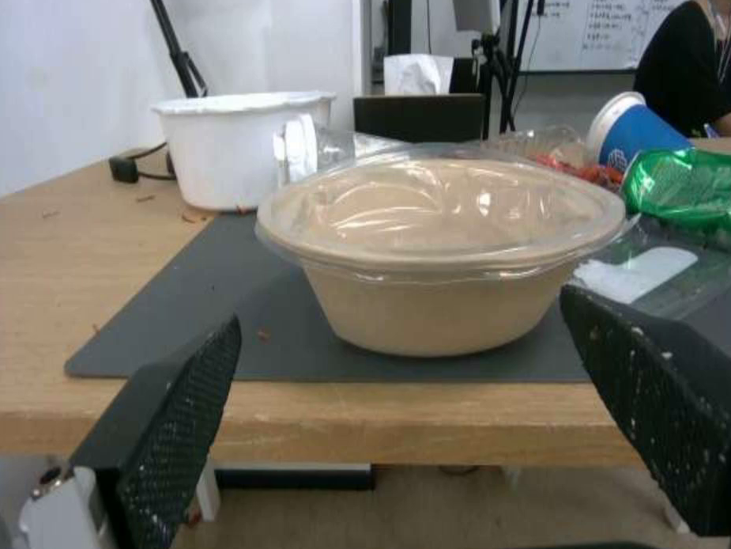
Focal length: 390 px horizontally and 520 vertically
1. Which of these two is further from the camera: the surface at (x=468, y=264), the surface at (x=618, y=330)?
the surface at (x=468, y=264)
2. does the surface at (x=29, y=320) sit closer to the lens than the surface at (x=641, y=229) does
yes
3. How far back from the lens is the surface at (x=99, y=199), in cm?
about 52.0 centimetres
